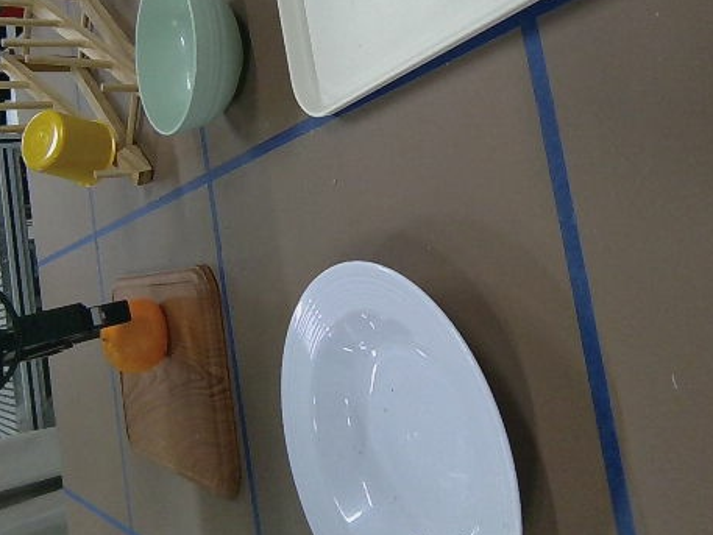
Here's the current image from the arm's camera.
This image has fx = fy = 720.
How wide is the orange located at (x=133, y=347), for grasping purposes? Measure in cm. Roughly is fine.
7 centimetres
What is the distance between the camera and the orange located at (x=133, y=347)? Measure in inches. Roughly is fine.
29 inches
